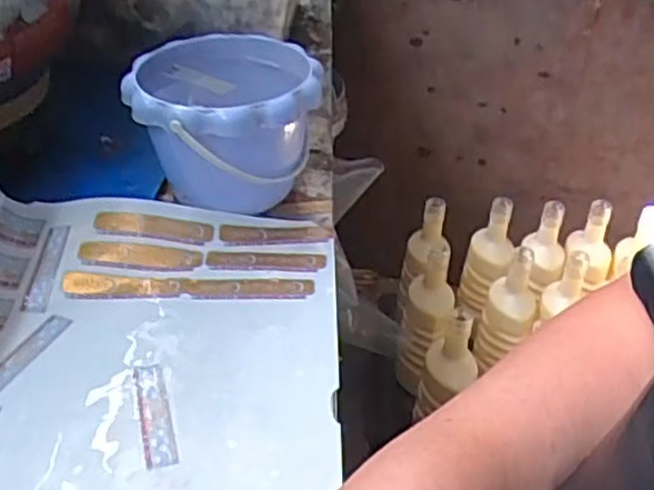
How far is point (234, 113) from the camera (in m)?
0.556
